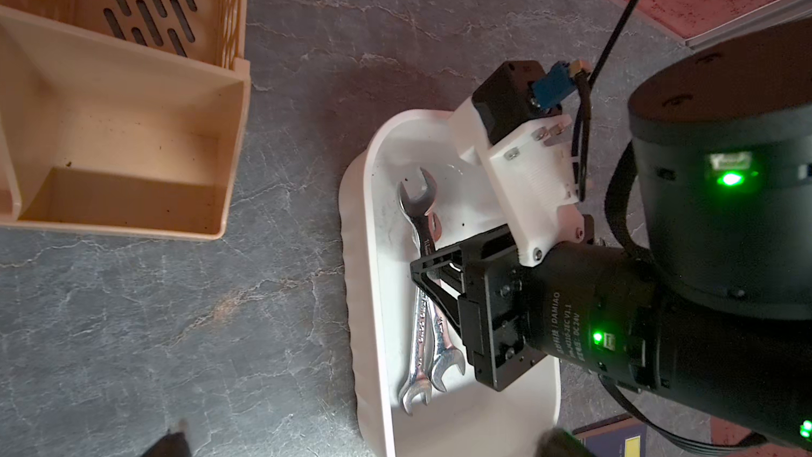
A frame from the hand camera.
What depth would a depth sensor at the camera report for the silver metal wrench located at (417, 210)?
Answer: 29.1 centimeters
